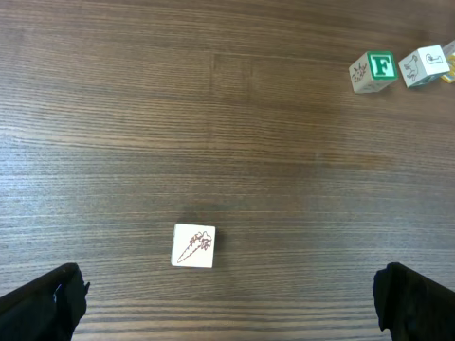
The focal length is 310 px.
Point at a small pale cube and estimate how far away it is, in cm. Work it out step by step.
Pixel: (192, 236)
Opposite edges: (173, 244), (214, 248)
Apparent span = √((214 - 173)² + (248 - 244)²) = 41 px
Real span ≈ 2.9 cm
Distance from the camera = focal length × real span / apparent span = 310 × 2.9 / 41 = 21.9 cm
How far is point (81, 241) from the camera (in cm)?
23.5
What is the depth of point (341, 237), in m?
0.282
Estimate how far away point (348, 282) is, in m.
0.275
